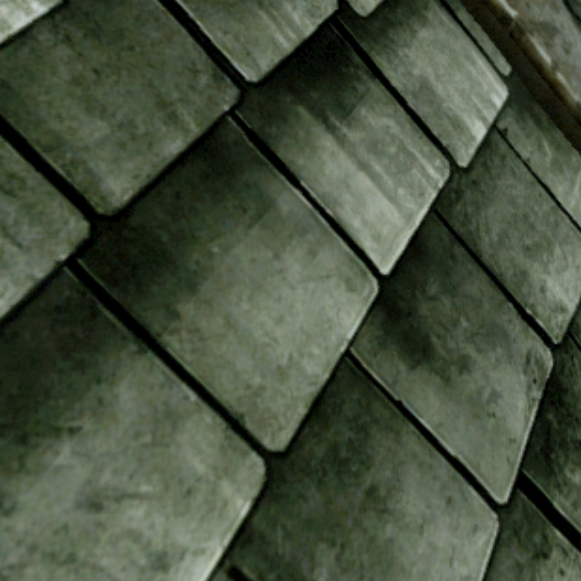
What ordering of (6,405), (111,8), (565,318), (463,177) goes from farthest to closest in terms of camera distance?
(565,318) → (463,177) → (111,8) → (6,405)

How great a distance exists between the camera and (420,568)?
1.95m

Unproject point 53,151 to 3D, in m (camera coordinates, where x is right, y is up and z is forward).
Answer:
(-0.62, 0.37, 1.53)

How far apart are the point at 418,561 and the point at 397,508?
16cm

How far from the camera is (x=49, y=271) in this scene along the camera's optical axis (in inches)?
58.0

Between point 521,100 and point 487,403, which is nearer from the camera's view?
point 487,403

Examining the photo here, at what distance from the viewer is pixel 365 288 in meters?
2.05

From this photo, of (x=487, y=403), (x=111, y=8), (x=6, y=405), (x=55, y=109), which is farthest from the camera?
(x=487, y=403)

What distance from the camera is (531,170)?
2784 mm

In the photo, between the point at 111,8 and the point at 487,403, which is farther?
the point at 487,403

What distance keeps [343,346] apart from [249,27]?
1129 millimetres

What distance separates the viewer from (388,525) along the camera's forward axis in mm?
1918

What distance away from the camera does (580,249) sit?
2.85 m

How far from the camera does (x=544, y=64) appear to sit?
2.81 m

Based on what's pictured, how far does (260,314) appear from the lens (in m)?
1.80

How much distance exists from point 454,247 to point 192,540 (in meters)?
1.41

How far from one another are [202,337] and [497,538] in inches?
49.7

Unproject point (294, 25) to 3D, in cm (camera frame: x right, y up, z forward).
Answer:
(1, 99, 211)

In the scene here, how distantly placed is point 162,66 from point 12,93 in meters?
0.46

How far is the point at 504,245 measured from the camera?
2537 millimetres

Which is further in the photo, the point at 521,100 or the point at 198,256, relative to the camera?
the point at 521,100

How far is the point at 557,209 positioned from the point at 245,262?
5.76ft

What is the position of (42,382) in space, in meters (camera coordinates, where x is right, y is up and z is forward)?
(-0.58, -0.20, 1.44)
